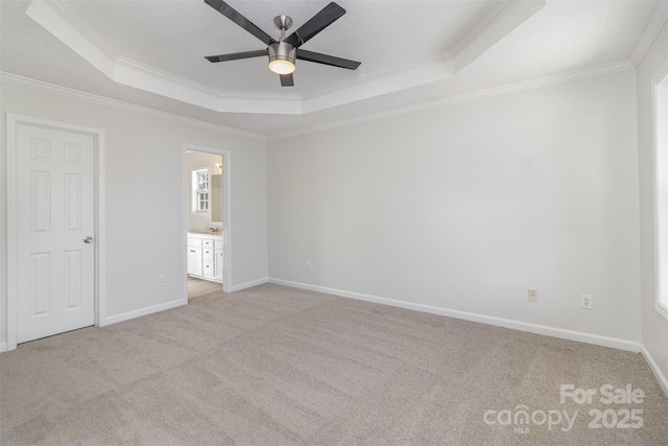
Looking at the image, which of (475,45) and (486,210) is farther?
(486,210)

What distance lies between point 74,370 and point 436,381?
2786 millimetres

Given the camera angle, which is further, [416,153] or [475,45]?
[416,153]

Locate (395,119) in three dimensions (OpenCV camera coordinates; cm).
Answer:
(77, -130, 395)

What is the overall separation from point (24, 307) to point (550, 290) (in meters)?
5.00

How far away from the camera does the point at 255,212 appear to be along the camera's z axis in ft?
16.9

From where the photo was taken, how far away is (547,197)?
302cm

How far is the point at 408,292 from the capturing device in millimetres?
3926

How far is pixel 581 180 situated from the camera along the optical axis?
287 cm

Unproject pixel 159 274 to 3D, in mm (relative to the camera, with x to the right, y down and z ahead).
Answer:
(-2195, 642, 3949)

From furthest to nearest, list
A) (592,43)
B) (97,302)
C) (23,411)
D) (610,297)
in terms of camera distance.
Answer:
(97,302), (610,297), (592,43), (23,411)

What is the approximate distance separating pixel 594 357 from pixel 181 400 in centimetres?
320

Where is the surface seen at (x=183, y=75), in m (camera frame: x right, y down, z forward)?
(-1.61, -1.57, 3.36)

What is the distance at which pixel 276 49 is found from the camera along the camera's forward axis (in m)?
2.19

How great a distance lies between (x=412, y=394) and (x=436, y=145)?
2.64 m

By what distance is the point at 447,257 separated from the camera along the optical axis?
362cm

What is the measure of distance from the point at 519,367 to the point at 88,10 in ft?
13.8

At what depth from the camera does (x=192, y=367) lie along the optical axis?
2.51 m

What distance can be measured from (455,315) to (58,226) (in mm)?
4293

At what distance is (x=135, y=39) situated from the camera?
2641 mm

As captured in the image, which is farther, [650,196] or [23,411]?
[650,196]

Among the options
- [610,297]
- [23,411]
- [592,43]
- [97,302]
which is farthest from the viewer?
[97,302]

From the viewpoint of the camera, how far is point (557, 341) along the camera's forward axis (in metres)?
2.92
